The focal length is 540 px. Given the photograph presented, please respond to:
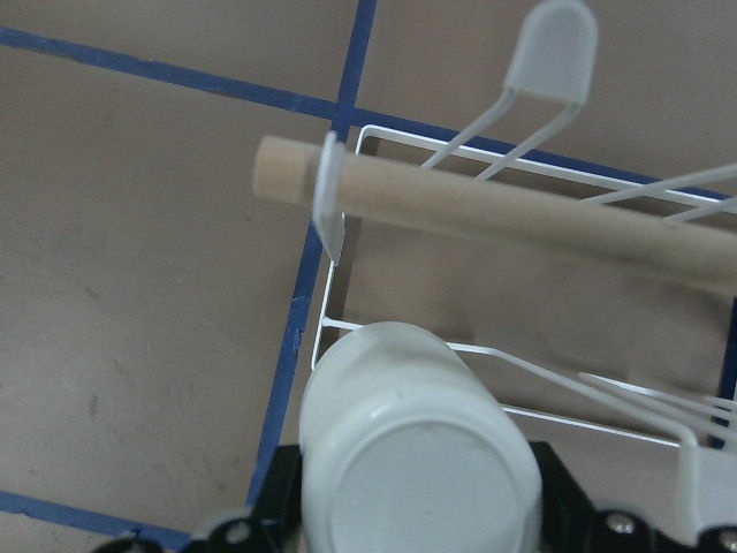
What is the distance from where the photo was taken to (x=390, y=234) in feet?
0.930

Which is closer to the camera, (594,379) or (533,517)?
(533,517)

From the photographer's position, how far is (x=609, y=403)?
0.283 metres

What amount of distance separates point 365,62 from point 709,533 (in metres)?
0.259

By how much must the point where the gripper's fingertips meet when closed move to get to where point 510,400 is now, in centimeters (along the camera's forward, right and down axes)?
(12.1, 6.1, 0.7)

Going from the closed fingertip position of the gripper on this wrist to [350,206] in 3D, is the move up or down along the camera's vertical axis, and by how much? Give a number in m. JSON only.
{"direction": "up", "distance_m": 0.072}

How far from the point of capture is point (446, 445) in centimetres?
12.8

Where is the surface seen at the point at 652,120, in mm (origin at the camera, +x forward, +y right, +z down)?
(292, 154, -85)

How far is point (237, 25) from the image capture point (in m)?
0.289

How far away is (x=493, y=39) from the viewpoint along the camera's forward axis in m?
0.292

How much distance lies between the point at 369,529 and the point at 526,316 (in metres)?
0.182

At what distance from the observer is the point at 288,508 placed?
120mm

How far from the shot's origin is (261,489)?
12.8 cm

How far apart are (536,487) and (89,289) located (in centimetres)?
24.5

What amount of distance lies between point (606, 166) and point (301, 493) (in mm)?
240

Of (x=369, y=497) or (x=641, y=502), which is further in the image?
(x=641, y=502)

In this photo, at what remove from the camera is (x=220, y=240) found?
0.928ft

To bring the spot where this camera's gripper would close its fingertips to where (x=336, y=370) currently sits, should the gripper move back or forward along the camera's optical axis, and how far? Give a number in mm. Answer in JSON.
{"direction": "forward", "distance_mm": 20}

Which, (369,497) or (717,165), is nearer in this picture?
(369,497)

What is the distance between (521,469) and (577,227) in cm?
6.0

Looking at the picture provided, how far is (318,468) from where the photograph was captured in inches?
5.10

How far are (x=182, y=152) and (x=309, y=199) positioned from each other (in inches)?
7.81

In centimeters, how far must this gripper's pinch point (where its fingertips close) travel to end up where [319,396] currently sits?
3.6

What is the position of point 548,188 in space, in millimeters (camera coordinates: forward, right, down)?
(283, 94, -47)

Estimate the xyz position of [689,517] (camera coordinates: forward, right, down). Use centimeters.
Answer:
(12.9, 7.7, 5.8)
